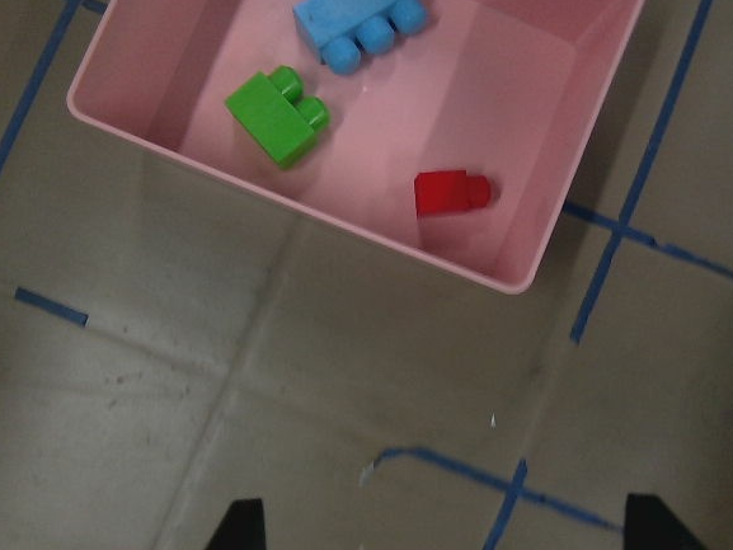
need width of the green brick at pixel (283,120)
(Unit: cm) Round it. I'd estimate 7cm.
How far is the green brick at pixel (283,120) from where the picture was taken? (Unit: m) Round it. The camera is 0.45m from the green brick at pixel (283,120).
